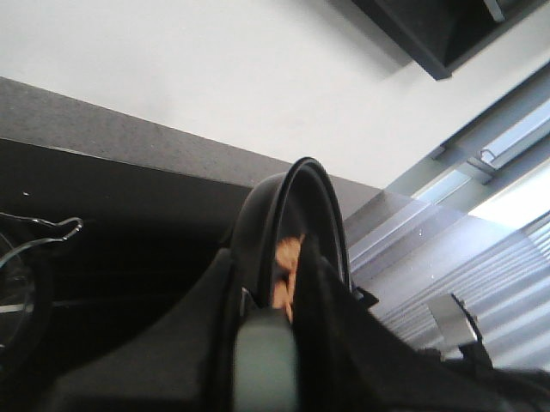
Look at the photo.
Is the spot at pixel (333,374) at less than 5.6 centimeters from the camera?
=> No.
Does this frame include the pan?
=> Yes.
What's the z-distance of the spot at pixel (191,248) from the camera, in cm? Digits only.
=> 50.4
